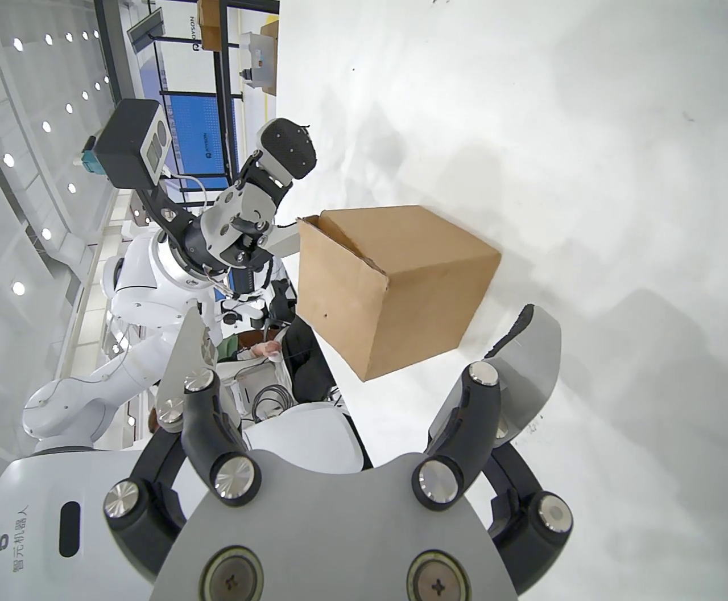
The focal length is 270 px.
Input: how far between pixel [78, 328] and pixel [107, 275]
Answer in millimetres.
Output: 4896 mm.
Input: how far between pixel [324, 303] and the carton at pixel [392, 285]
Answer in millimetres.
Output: 58 mm.
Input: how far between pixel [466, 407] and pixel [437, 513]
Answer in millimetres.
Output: 28 mm.
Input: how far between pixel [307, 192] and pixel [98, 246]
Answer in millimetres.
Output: 5438 mm.
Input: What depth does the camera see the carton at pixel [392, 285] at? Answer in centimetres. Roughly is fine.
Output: 13 cm.
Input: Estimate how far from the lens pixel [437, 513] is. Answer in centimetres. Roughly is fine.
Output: 5 cm.
